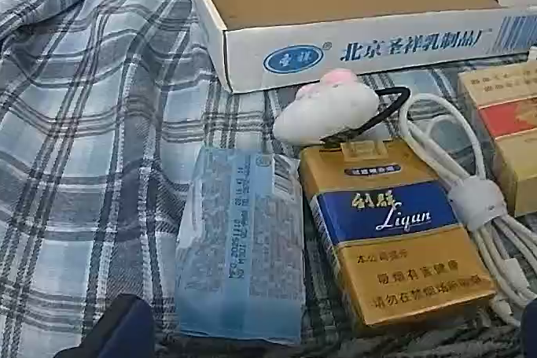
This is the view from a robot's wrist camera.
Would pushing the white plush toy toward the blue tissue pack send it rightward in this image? No
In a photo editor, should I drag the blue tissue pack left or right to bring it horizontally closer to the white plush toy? Right
